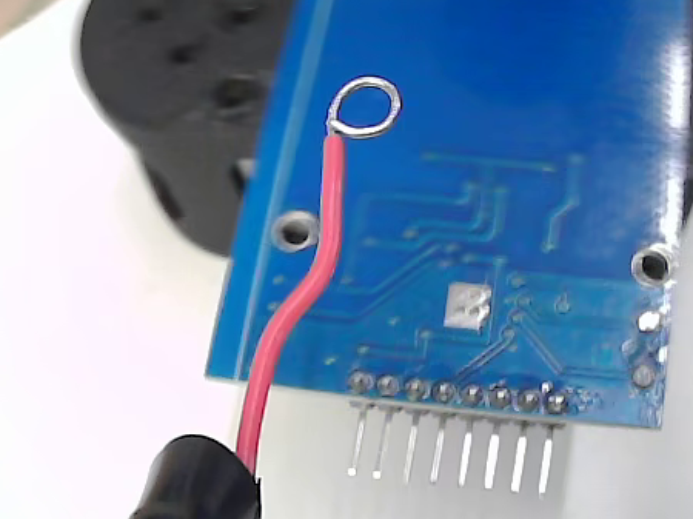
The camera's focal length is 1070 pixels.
front-most of pixel (259, 3), pixel (34, 62) ... pixel (259, 3)
straight-line distance pixel (408, 487) to pixel (176, 74) (cm) ... 11.8
measured depth of pixel (331, 470) (cm) ... 27.1
pixel (167, 270) distance from lens (cm) ... 30.1
lens-to-pixel (176, 74) distance (cm) ... 23.4
closest between pixel (31, 230) and pixel (408, 487) ... pixel (408, 487)
measured distance pixel (167, 270) to pixel (331, 470) (cm) ... 7.6
